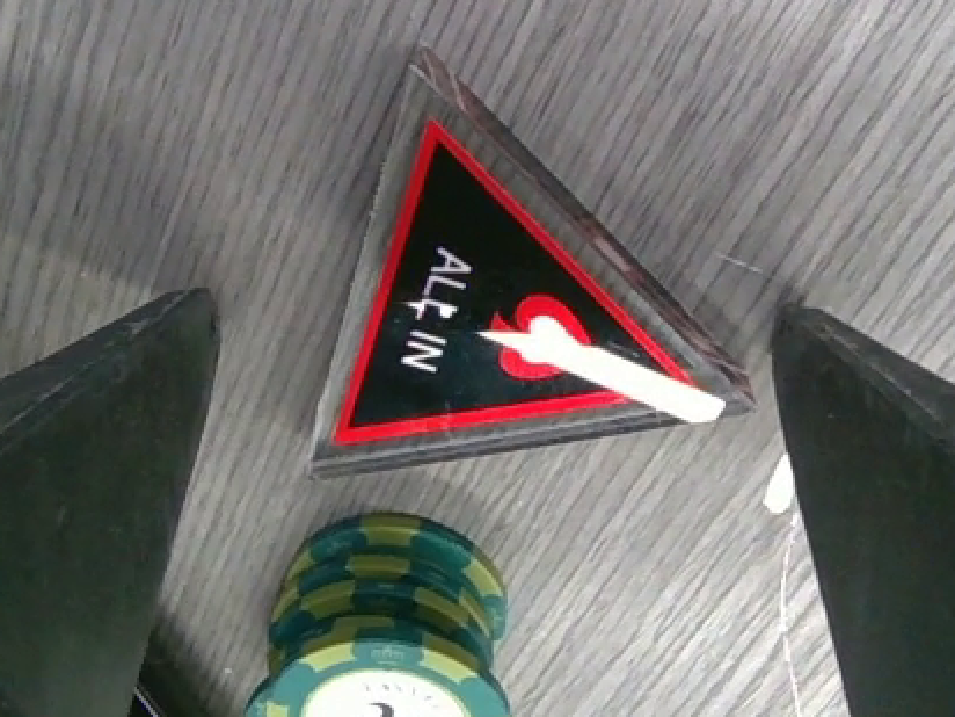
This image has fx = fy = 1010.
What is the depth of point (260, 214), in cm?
14.7
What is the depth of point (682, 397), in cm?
14.8
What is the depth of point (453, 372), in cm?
14.8
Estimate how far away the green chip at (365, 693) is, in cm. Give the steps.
True span ~ 3.9 cm
Opposite edges: (258, 693), (501, 693)
Apparent span = 501 - 258 = 243 px
Depth = focal length * true span / apparent span = 1010 * 3.9 / 243 = 16.2 cm
